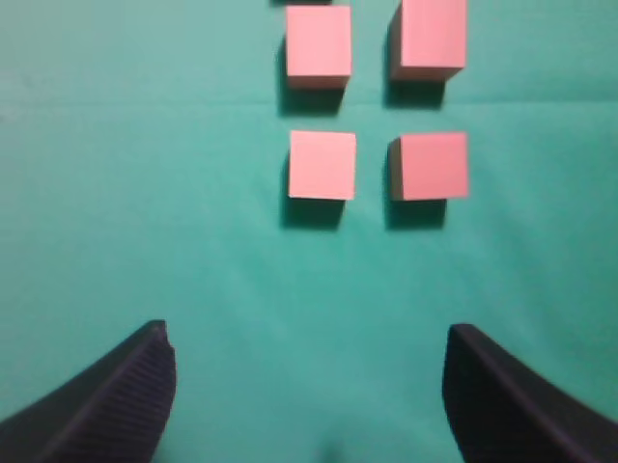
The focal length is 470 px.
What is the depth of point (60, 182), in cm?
24.9
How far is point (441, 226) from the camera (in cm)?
25.1
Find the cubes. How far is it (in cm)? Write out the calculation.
Pixel: (321, 164)
Opposite edges: (320, 198), (323, 131)
Apparent size = sqrt((323 - 320)^2 + (198 - 131)^2) = 67 px
Actual size ≈ 3.1 cm
Depth = focal length * actual size / apparent size = 470 * 3.1 / 67 = 21.7 cm
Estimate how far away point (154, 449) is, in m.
0.106
